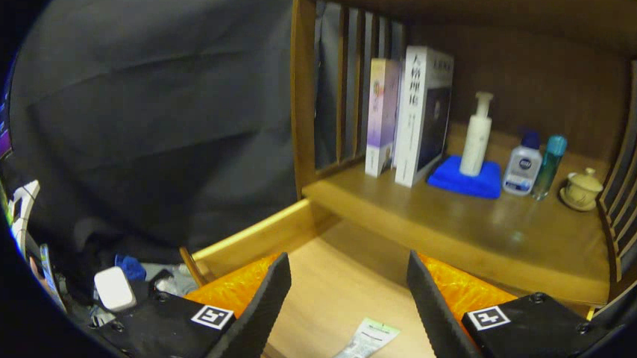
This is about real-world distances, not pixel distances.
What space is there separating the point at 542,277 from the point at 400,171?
0.31 metres

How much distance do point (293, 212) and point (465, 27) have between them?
0.56 m

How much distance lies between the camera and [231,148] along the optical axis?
0.89 metres

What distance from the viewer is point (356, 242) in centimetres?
42.6

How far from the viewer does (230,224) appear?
99.8cm

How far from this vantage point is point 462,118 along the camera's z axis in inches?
17.97

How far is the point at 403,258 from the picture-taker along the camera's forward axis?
37.6cm

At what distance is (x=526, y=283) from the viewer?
0.569 ft

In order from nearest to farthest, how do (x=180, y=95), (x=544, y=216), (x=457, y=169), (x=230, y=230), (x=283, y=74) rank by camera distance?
1. (x=544, y=216)
2. (x=457, y=169)
3. (x=180, y=95)
4. (x=283, y=74)
5. (x=230, y=230)

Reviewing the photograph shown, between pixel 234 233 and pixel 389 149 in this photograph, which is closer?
pixel 389 149

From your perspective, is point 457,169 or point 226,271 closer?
point 226,271

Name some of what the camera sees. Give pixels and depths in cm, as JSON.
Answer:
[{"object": "desk", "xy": [469, 229], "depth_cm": 28.4}, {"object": "open drawer", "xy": [245, 242], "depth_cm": 33.8}]

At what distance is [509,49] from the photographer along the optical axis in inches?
12.16

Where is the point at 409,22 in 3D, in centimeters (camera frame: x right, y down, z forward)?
(19.4, -40.9, 41.8)

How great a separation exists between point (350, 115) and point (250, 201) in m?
0.70

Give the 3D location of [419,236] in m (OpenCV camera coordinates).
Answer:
(0.127, 0.088, 0.288)

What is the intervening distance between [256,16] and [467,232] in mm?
995

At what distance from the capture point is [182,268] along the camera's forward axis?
867 mm
